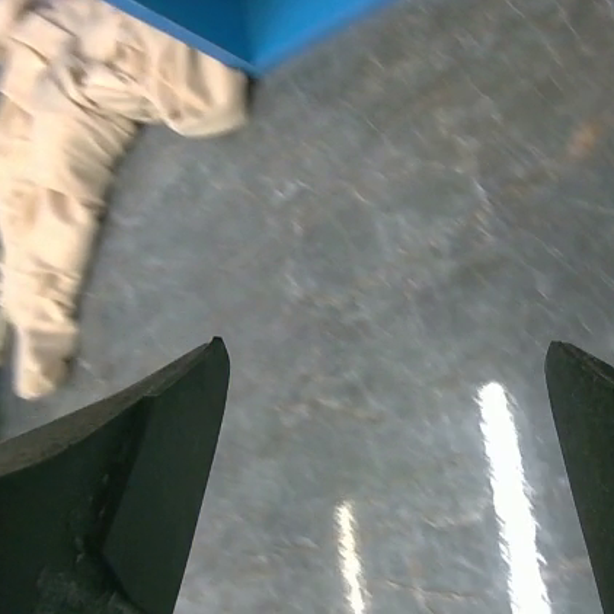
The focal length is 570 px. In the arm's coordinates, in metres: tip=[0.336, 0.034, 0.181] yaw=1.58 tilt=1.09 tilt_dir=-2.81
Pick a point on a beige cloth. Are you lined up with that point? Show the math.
Beige cloth: pixel (90, 73)
Going straight down, the gripper lands at: (558, 355)
Gap right in the picture: about -0.355 m
Gap up in the picture: about 0.229 m
Picture right, in the arm's axes = (cos(yaw), sin(yaw)) = (cos(1.58), sin(1.58)) = (-0.009, 1.000)
Picture up, in the arm's axes = (-sin(yaw), cos(yaw)) = (-1.000, -0.009)
Move = gap right * picture right + gap up * picture up = -0.355 * (-0.009, 1.000) + 0.229 * (-1.000, -0.009) = (-0.226, -0.357) m
Target = tip + move = (0.336, 0.034) + (-0.226, -0.357) = (0.110, -0.323) m
Length of the move = sqrt((-0.226)^2 + (-0.357)^2) = 0.423 m
Lined up (within 0.02 m)? 0.423 >= 0.02, so no
